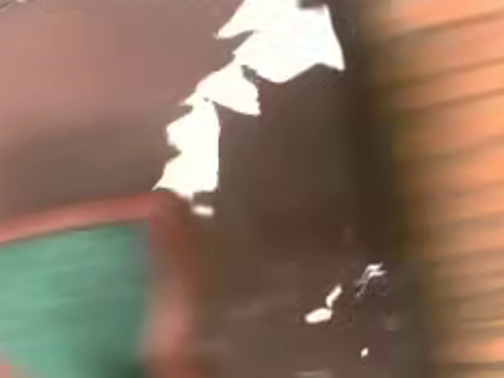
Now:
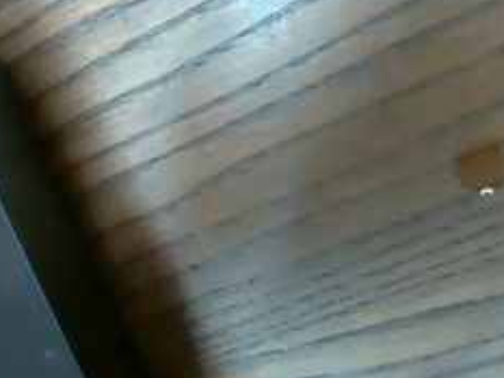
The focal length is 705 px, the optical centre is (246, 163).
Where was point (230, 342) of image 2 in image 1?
[497, 307]
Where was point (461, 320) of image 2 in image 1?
out of view
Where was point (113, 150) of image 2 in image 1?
[431, 81]
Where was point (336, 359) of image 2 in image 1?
out of view
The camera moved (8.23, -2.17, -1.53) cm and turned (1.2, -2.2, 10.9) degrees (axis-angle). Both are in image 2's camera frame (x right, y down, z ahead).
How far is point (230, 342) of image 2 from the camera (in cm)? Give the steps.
Match in image 1: (497, 307)
Lens distortion: small
Corrected for the turn = (497, 307) rotated by (-1.2, 2.2, -10.9) degrees = (554, 271)
Parallax in x = 554 − 230 = 324 px
Pixels from centre = 554 − 246 = 308 px
Depth = (focal length × move right − pixels from centre × move ahead) ÷ parallax = (705 × 8.23 − 308 × (-1.53)) ÷ 324 = (5802.15 − (-471.24)) ÷ 324 = 6273.39 ÷ 324 = 19.4 cm
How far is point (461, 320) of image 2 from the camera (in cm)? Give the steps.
Match in image 1: out of view, so can't triangulate
Depth by eye ≈ 18.2 cm
